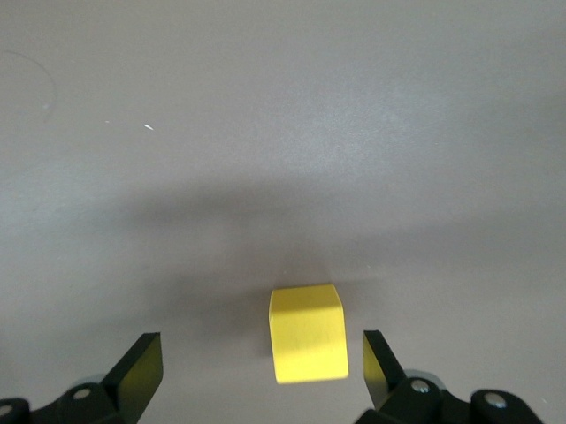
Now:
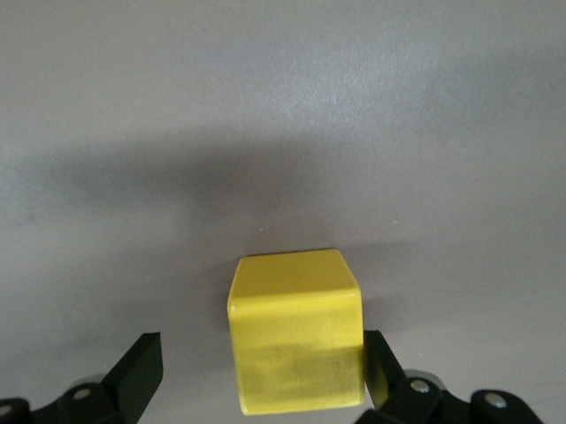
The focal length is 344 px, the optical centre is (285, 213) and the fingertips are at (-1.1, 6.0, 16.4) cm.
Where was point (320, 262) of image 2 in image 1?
[321, 291]
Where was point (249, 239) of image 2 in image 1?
[278, 277]
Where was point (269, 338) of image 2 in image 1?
[292, 336]
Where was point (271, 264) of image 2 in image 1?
[292, 293]
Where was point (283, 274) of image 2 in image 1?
[299, 299]
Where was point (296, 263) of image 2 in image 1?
[307, 292]
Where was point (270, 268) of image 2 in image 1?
[291, 296]
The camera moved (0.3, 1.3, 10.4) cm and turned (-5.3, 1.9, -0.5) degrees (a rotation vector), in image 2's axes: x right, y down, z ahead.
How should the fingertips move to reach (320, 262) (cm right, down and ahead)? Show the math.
In image 1: (321, 291)
Lens distortion: small, but the shift is too small to rely on once the turn is undone
Estimated depth: about 15.4 cm
Right of the camera = (x - centre x) * depth / focal length = (320 - 285) * 15.4 / 344 = 1.6 cm
Down from the camera = (y - centre y) * depth / focal length = (262 - 213) * 15.4 / 344 = 2.2 cm
Offset = (right, down, depth) - fingertips = (1.6, 2.2, 15.4) - (-1.1, 6.0, 16.4) = (2.7, -3.8, -1.0) cm
Between the fingers? no
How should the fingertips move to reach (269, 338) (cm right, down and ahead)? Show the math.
In image 1: (292, 336)
Lens distortion: small
Without the rotation = (292, 336) rotated by (5.3, -1.9, 0.5) degrees = (280, 301)
Shift in y = 301 - 338 = -37 px
Pixels from centre = 301 - 213 = 88 px
Depth = (focal length * move down - pixels from centre * move ahead) / shift = (344 * 1.3 - 88 * 10.4) / (-37) = (447.2 - 915.2) / (-37) = -468 / (-37) = 12.6 cm
Right of the camera = (x - centre x) * depth / focal length = (269 - 285) * 12.6 / 344 = -0.6 cm
Down from the camera = (y - centre y) * depth / focal length = (338 - 213) * 12.6 / 344 = 4.6 cm
Offset = (right, down, depth) - fingertips = (-0.6, 4.6, 12.6) - (-1.1, 6.0, 16.4) = (0.5, -1.4, -3.8) cm
Between the fingers? maybe
